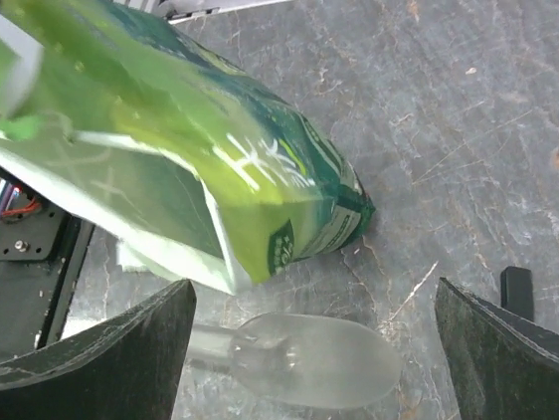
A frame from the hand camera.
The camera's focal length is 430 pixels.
[request] If the left side of the image is trimmed away right up to the gripper, is the green pouch removed?
[reply] yes
[request] In a per-half count of items, which half's total, left or right, does the green pouch not add to?
[reply] right
